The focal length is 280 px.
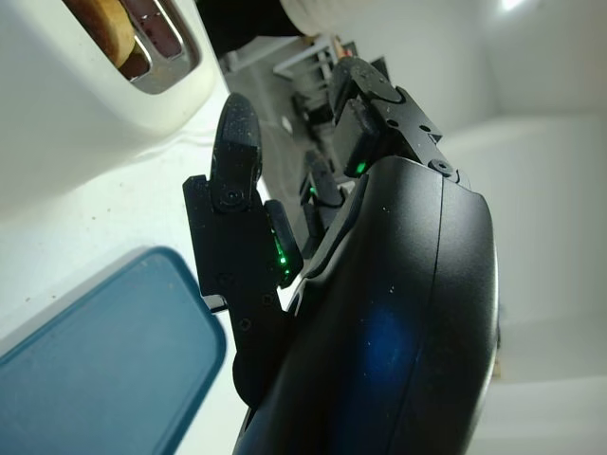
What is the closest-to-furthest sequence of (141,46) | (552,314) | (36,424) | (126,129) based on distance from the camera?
(126,129) → (141,46) → (36,424) → (552,314)

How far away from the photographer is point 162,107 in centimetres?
13.4

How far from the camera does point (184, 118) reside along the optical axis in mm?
149

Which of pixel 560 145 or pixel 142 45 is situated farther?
pixel 560 145

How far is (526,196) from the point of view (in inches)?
115.77

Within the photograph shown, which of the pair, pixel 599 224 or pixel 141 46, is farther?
pixel 599 224

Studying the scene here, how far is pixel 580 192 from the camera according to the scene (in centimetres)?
277.4

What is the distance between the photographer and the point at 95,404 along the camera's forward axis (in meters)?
0.210

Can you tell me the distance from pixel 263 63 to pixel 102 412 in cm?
288.7

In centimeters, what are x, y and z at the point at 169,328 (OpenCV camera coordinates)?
(-12.5, 10.7, 28.7)

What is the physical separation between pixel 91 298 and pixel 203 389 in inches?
6.17

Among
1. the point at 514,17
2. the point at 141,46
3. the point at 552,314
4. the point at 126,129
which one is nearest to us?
the point at 126,129

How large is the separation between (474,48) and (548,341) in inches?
127.34

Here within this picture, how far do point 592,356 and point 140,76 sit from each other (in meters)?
4.133

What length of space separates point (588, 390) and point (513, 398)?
2.128 feet

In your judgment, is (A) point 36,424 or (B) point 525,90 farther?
(B) point 525,90

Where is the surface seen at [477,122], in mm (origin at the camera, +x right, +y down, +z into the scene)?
(2077, -1126, 3189)

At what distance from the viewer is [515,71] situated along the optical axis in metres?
2.906

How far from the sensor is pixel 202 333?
0.326 metres

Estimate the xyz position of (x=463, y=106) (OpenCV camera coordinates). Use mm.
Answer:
(1903, -1298, 3168)

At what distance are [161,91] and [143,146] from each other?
28mm

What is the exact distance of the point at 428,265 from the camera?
6.0 cm

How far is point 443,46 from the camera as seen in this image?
3.053 meters
